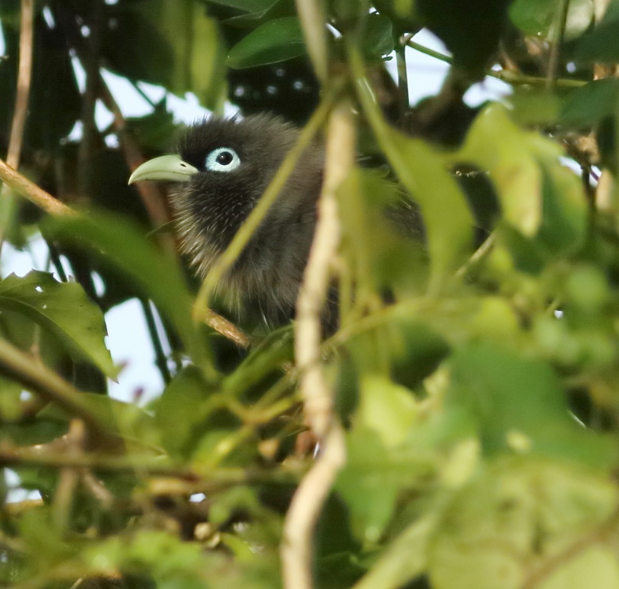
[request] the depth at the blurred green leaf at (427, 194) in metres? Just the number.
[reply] 0.494
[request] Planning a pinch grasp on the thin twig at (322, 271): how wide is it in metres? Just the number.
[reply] 0.009
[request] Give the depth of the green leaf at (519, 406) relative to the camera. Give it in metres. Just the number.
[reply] 0.462
